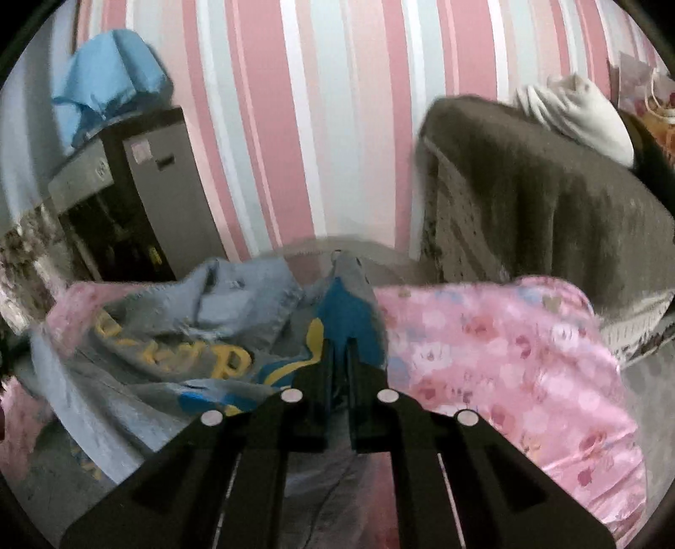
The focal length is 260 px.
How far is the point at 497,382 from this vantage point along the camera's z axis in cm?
17.1

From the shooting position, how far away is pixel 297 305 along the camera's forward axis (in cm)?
24.8

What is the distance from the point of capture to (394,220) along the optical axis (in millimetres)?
724

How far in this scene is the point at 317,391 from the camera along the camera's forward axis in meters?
0.078

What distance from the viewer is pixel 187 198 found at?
0.618 meters

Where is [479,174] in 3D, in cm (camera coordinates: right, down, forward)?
(19.9, -14.5, 30.6)

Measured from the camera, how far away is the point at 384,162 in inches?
24.29

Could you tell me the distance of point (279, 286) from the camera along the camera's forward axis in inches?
10.09

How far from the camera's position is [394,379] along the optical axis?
0.638 feet

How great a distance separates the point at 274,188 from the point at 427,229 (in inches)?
17.60

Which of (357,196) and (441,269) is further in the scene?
(357,196)

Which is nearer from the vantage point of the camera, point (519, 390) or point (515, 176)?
point (519, 390)

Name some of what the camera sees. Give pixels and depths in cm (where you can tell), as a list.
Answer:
- pink patterned bedspread (506, 359): 18.4 cm
- brown blanket (527, 203): 22.5 cm
- white pillow (578, 118)
- grey cabinet (160, 203): 50.3 cm

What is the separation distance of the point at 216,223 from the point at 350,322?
31.07 inches

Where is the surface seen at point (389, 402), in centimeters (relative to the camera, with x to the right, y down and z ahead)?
(1.5, 3.5, 6.7)

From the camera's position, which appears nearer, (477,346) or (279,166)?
(477,346)

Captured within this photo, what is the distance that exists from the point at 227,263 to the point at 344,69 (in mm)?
518

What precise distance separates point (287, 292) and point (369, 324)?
0.485 ft
